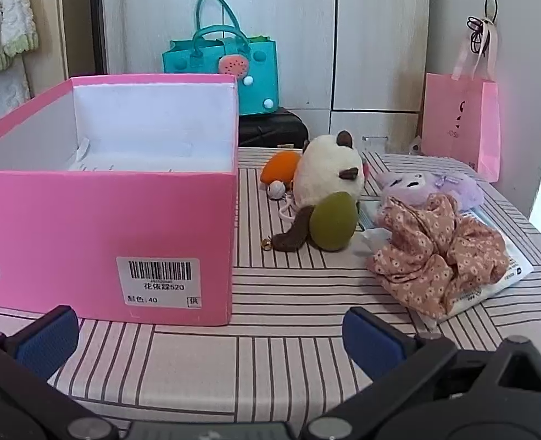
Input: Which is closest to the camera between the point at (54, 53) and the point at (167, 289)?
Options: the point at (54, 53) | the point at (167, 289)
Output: the point at (167, 289)
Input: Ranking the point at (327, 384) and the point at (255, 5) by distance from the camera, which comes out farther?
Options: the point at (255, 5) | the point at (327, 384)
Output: the point at (255, 5)
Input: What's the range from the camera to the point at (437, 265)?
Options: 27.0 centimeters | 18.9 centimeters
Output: 27.0 centimeters
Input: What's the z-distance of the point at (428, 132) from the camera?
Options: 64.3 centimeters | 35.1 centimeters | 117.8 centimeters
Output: 117.8 centimeters
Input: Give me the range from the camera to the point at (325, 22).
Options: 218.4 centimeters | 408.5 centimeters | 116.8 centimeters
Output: 116.8 centimeters
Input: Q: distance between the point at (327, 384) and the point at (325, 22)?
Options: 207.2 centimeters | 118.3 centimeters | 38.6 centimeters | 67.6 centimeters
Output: 118.3 centimeters
